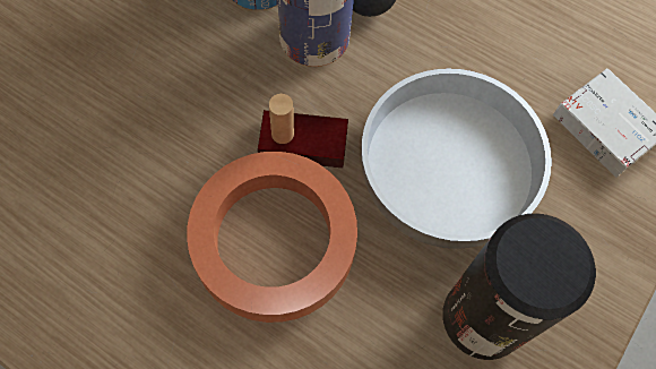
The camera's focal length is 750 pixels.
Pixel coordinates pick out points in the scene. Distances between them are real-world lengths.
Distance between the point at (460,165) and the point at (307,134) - 10.9 centimetres
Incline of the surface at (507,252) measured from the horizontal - 0 deg
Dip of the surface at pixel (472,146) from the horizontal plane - 0 deg
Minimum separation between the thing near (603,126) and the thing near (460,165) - 2.7 centimetres
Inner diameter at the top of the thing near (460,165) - 11.8 centimetres
